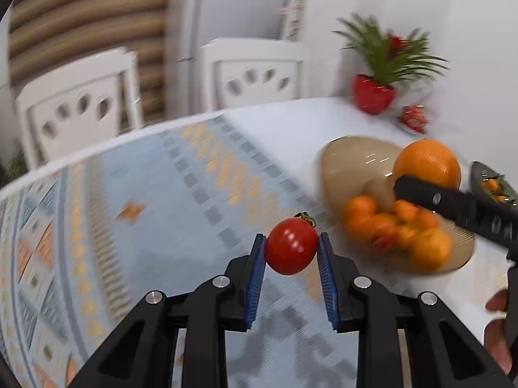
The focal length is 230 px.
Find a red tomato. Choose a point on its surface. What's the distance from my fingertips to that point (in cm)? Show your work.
Where the fingertips would meet: at (290, 244), depth ~ 13.1 cm
Red tomato: at (291, 246), depth ~ 10.7 cm
Ahead = object depth - fingertip depth = 10.7 - 13.1 = -2.4 cm
Right of the fingertips ~ 0.1 cm
Down from the fingertips ~ -0.5 cm
Total distance = sqrt(ahead**2 + right**2 + down**2) = sqrt((-2.4)**2 + 0.1**2 + (-0.5)**2) = 2.5 cm
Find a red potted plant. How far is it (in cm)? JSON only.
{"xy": [376, 96], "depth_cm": 63.6}
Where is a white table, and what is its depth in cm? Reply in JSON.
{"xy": [290, 123], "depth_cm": 51.1}
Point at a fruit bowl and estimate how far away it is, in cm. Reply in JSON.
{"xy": [349, 160], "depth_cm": 35.3}
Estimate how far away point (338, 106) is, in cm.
68.7
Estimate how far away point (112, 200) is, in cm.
24.7
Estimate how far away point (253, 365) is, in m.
0.154
